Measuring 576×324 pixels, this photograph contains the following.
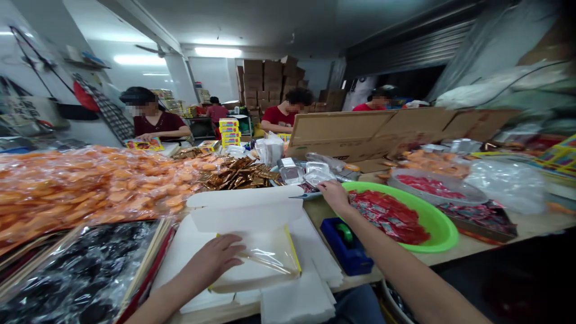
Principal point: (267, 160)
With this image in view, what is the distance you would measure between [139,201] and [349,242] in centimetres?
69.0

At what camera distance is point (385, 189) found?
53.6 centimetres

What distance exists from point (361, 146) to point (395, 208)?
16.24 inches

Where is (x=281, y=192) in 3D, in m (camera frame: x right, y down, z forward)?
(0.032, 0.100, 0.329)

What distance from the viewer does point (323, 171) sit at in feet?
2.052

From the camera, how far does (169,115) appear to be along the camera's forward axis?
121.6 cm

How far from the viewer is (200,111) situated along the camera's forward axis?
3.500 meters

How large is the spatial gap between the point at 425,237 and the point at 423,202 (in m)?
0.137

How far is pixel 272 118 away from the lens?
1.279 meters

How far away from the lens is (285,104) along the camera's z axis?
127.4 cm

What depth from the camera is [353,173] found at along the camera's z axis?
0.647 metres

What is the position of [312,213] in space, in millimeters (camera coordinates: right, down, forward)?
(168, 264, 525)

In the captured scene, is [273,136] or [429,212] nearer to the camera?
[429,212]

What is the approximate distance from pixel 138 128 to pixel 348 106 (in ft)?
30.538

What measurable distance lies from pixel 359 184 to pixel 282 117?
1.010 m

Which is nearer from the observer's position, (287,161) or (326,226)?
(326,226)

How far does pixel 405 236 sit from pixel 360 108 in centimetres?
167.3

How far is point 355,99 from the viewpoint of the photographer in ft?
21.233

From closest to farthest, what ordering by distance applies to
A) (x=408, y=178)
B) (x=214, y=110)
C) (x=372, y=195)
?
(x=372, y=195) → (x=408, y=178) → (x=214, y=110)

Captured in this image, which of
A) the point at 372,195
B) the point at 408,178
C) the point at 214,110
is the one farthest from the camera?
the point at 214,110

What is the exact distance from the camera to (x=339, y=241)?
1.226 ft

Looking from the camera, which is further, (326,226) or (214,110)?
(214,110)

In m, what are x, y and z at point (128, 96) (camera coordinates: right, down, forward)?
(-0.957, -0.592, 0.961)
